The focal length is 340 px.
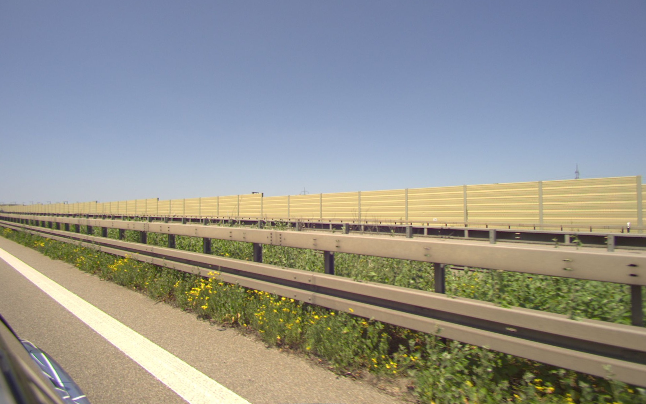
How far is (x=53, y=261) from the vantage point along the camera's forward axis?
9422mm

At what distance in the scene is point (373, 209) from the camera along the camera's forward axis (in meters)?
31.8

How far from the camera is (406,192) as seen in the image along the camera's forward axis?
29.6m

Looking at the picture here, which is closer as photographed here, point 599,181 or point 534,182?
point 599,181

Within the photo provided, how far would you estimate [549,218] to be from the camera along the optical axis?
22683 millimetres

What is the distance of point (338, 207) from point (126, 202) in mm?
57373

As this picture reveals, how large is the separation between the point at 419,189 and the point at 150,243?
921 inches

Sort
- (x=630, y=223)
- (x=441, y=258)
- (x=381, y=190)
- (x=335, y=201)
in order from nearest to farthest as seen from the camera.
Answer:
(x=441, y=258) < (x=630, y=223) < (x=381, y=190) < (x=335, y=201)

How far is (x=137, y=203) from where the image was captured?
6801 cm

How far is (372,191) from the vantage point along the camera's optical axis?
105 feet

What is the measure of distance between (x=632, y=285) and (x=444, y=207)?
2648cm

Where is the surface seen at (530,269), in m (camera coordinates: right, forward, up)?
(1.55, 2.44, -0.49)

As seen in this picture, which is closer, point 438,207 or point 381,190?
point 438,207

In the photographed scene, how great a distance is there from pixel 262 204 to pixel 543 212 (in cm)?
2989

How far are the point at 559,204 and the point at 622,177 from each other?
3.53m

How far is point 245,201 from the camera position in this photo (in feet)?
147

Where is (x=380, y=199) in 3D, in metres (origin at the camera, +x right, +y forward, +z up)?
(5.85, 31.29, 0.12)

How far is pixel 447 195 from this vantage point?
89.3ft

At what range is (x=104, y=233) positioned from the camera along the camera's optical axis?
10.0 m

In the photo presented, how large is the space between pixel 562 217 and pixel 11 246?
1176 inches

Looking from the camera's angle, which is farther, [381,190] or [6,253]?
[381,190]

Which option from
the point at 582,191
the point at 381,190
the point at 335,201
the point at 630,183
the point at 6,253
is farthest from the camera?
the point at 335,201

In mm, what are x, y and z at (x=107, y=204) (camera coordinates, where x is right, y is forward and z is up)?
(-50098, 79850, -876)
